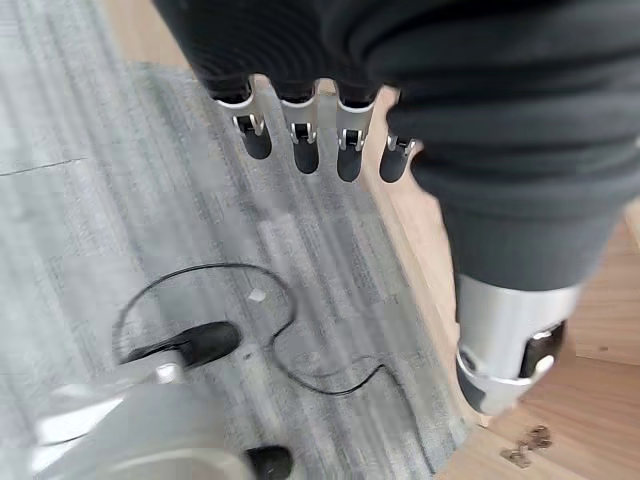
What's the distance from my viewpoint to the point at <301, 187>?
Options: 1113 millimetres | 669 millimetres
Answer: 669 millimetres
What's the distance from my viewpoint to the point at <252, 444>?
Options: 955 millimetres | 569 millimetres | 339 millimetres | 202 millimetres
Answer: 569 millimetres
What's the distance from my viewpoint to the point at <470, 340>?
Options: 8 millimetres | 18 millimetres | 86 millimetres | 40 millimetres
Answer: 86 millimetres
What's the distance from my viewpoint to the point at <474, 426>?
Options: 1242 millimetres | 683 millimetres
Answer: 683 millimetres
What's the distance from my viewpoint to the point at <192, 326>?
Options: 2674 millimetres | 255 millimetres | 1222 millimetres | 558 millimetres
Answer: 558 millimetres
